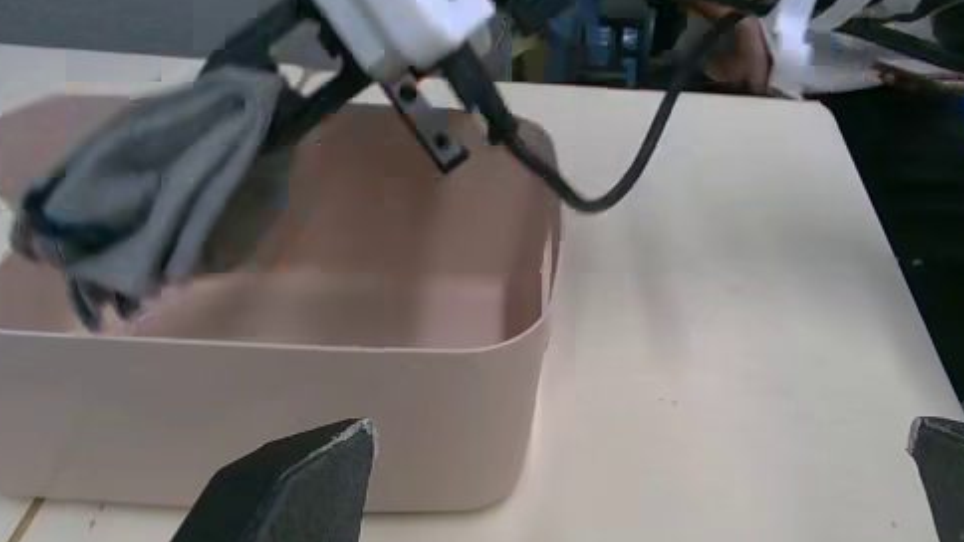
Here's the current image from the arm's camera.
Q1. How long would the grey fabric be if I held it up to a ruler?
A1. 0.079 meters

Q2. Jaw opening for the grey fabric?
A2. 0.054 meters

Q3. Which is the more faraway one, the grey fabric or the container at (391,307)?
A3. the container

